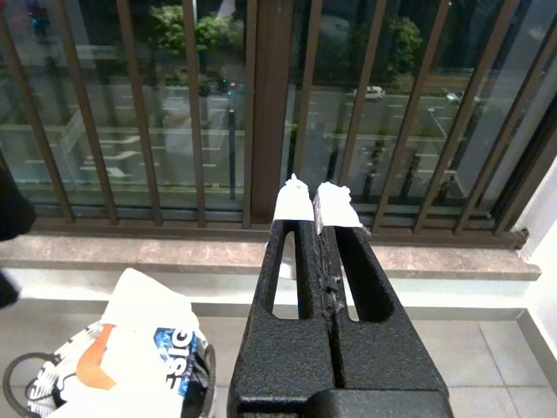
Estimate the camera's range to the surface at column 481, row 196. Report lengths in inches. Estimated at 43.9 in.
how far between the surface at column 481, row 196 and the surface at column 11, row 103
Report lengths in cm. Around 120.3 cm, point to point.
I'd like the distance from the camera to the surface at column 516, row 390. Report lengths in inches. About 44.8 in.
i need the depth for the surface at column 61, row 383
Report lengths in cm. That's 80.1 cm.
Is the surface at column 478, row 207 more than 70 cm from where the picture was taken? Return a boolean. True
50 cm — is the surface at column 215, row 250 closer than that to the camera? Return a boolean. False
